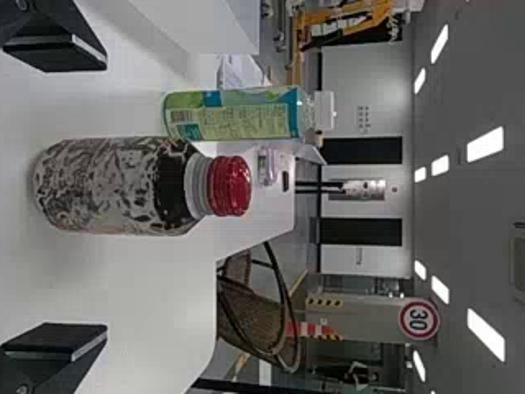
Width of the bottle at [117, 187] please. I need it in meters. 0.059 m.
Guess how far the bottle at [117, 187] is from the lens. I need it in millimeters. 206 mm.
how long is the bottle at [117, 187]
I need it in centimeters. 13.5 cm.
